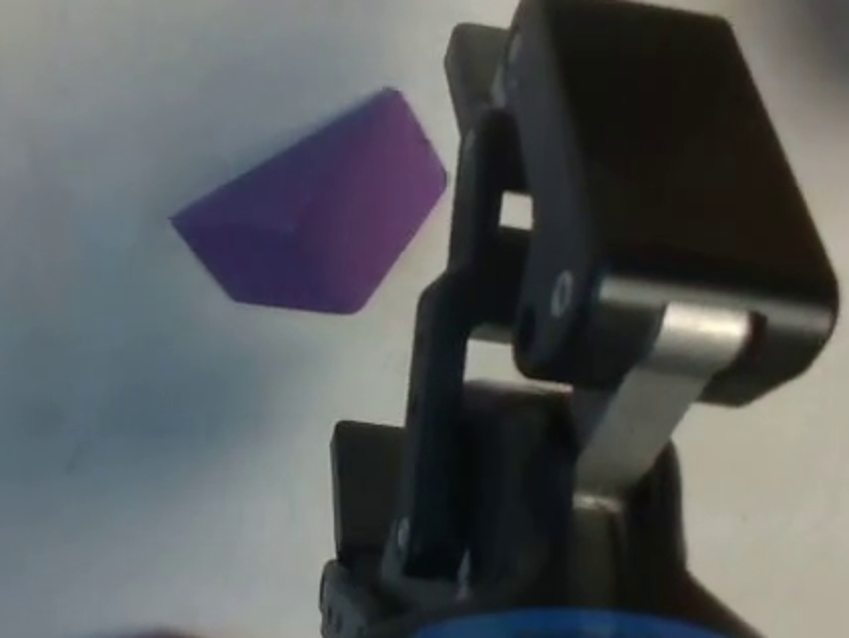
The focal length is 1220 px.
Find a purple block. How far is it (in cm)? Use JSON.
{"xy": [308, 230], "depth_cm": 24.9}
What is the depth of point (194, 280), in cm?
29.0
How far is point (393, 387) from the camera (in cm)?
31.8
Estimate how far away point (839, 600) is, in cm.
39.4
